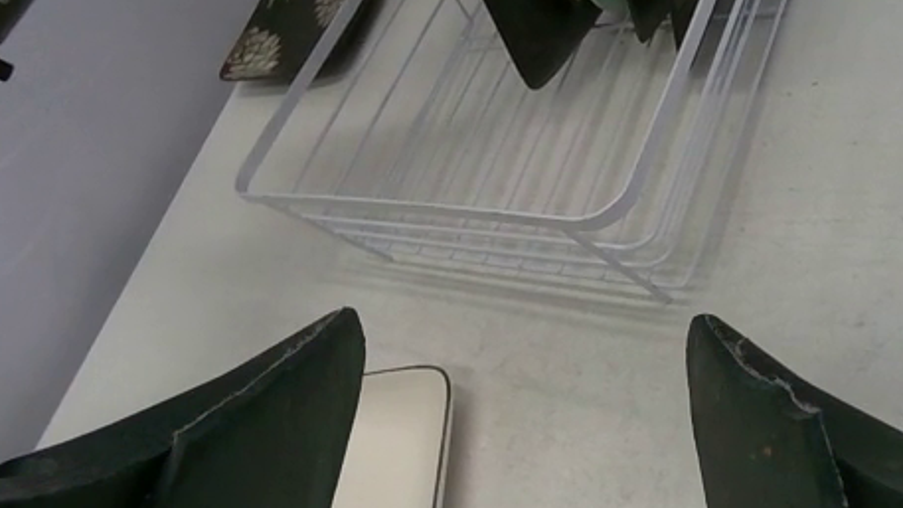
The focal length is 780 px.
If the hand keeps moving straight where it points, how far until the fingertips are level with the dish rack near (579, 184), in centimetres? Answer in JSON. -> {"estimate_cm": 26.8}
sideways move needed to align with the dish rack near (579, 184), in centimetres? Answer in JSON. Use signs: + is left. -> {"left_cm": -2.0}
